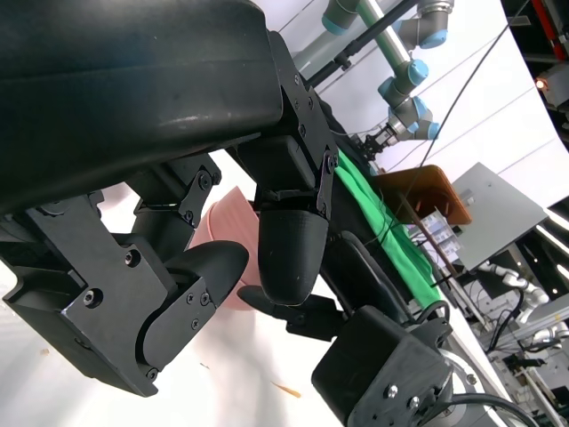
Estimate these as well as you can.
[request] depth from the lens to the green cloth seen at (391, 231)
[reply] about 3.5 ft
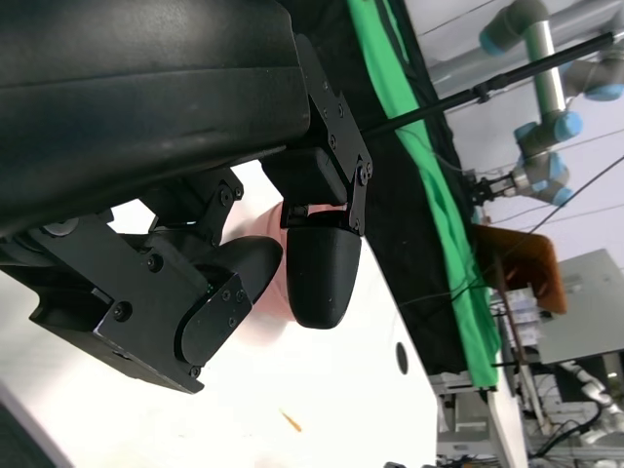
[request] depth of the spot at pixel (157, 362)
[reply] about 0.3 ft
